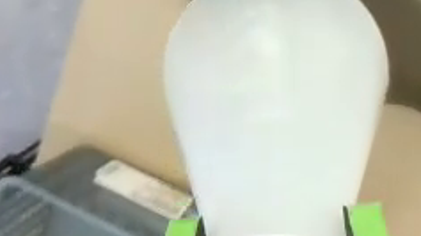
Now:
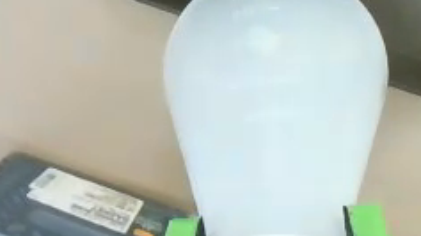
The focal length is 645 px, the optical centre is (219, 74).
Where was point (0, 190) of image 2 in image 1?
[69, 174]
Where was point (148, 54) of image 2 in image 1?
hidden
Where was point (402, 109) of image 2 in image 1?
out of view
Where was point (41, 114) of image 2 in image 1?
[113, 113]
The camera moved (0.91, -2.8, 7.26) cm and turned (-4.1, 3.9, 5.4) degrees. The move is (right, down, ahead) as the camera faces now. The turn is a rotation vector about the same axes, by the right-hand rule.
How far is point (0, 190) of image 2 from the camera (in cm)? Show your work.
Match in image 1: (69, 174)
Lens distortion: too large to triangulate
Depth by eye: about 46.1 cm
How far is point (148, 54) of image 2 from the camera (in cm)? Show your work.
Match in image 1: hidden, so can't triangulate
Depth by eye: about 48.7 cm
